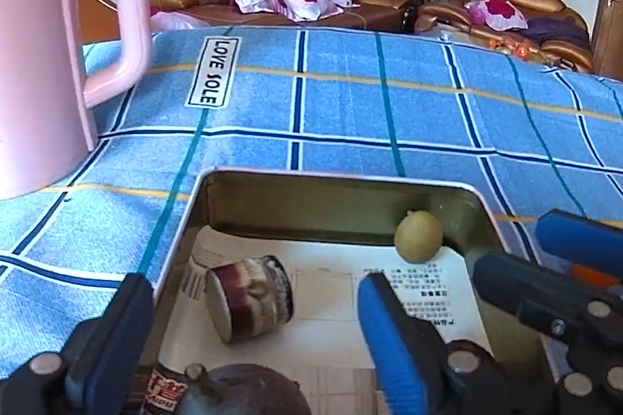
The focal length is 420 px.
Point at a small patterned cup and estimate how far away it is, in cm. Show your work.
Location: (249, 299)
Opposite edges: (237, 260), (261, 334)
Apparent size = sqrt((261 - 237)**2 + (334 - 260)**2) = 78 px
Physical size ~ 3.3 cm
Depth = focal length * physical size / apparent size = 420 * 3.3 / 78 = 17.8 cm
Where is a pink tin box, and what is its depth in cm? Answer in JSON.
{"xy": [338, 181], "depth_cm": 21.0}
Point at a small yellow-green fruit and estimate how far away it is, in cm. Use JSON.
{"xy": [419, 236], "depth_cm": 20.8}
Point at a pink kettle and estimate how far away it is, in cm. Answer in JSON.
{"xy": [7, 37], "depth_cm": 22.3}
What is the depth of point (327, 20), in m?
2.394
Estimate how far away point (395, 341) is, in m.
0.086
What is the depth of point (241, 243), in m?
0.229
